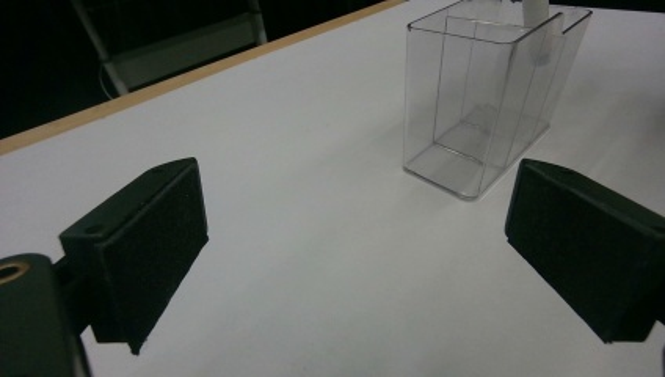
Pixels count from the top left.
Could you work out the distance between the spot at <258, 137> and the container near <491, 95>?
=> approx. 20.8cm
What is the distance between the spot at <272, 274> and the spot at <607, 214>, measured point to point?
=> approx. 16.8cm
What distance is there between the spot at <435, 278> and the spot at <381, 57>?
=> approx. 33.1cm
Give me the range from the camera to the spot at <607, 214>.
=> approx. 6.4cm
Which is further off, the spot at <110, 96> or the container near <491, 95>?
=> the spot at <110, 96>
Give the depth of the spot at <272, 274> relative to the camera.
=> approx. 20.0cm
